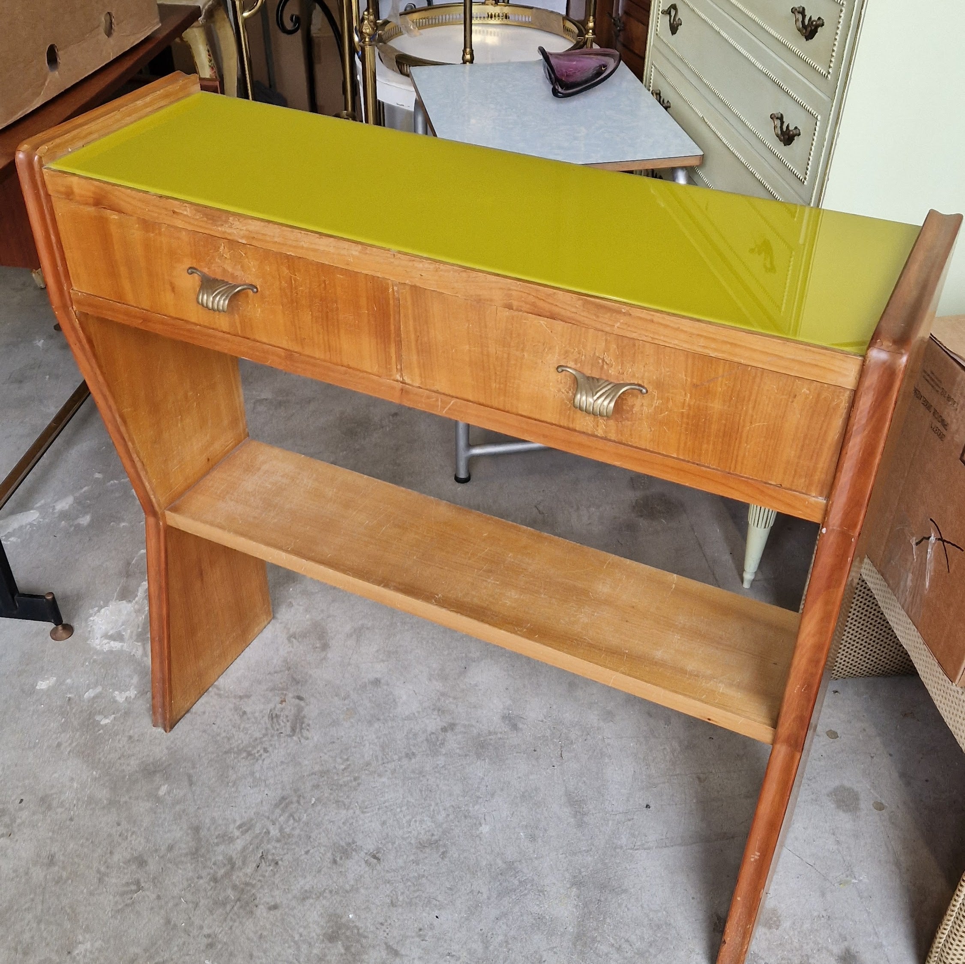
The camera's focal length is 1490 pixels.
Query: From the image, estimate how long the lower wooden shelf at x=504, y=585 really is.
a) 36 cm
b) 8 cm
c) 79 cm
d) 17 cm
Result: c) 79 cm
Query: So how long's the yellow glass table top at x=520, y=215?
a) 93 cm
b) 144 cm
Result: a) 93 cm
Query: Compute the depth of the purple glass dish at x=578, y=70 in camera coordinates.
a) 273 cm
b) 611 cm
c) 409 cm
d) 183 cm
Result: a) 273 cm
